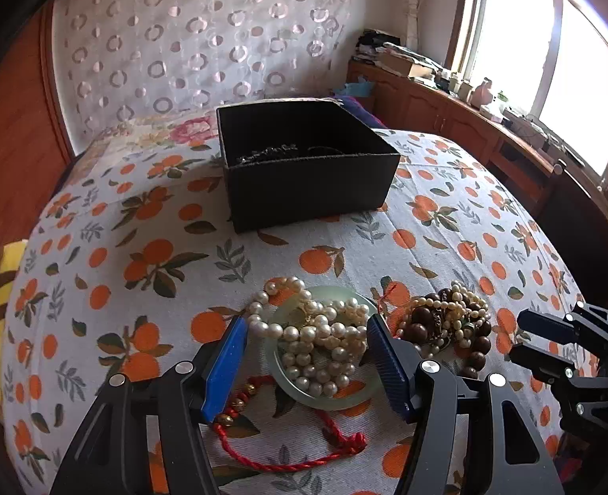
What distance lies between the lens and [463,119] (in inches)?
40.26

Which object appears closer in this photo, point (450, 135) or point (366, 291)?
point (366, 291)

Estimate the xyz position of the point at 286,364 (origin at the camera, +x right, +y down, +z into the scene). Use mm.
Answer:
(-9, 59, 113)

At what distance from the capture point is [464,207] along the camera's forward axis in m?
0.233

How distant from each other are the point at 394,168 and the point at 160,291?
0.191 m

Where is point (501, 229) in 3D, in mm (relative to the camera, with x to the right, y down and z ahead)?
(233, -24, 220)

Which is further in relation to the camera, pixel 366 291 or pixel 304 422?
pixel 366 291

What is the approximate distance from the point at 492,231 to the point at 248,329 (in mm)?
266

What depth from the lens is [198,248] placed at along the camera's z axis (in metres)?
0.166

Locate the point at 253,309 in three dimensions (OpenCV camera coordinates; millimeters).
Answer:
(-29, 35, 135)

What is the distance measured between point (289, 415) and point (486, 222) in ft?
0.902

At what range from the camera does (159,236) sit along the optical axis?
0.170 metres

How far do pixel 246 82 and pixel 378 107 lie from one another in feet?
3.526

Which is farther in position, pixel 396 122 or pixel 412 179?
pixel 396 122

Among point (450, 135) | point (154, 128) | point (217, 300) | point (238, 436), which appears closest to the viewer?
point (238, 436)

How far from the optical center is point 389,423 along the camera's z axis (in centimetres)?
10.1

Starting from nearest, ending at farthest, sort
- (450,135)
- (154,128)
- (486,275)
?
1. (486,275)
2. (154,128)
3. (450,135)

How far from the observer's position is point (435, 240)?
0.193 metres

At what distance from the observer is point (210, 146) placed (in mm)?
262

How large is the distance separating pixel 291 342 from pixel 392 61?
1.993 metres

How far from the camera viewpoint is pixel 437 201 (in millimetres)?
232

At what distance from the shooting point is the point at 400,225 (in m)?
0.199

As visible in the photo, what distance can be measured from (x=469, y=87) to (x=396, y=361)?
6.006ft
